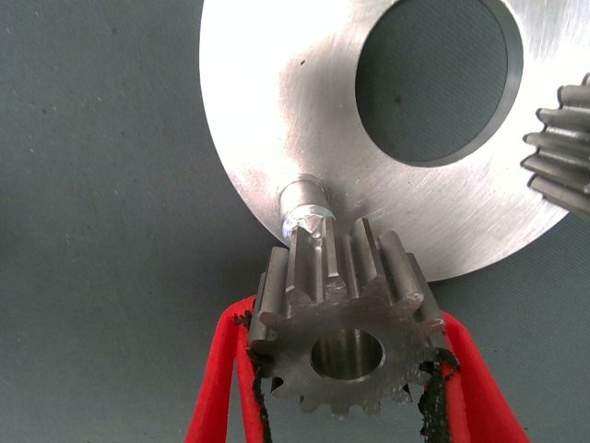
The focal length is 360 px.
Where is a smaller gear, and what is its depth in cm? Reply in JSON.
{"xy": [347, 322], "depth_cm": 7.3}
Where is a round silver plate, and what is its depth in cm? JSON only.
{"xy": [279, 59], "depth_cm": 10.1}
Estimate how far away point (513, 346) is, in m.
0.163
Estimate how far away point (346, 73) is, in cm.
10.5
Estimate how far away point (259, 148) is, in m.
0.111
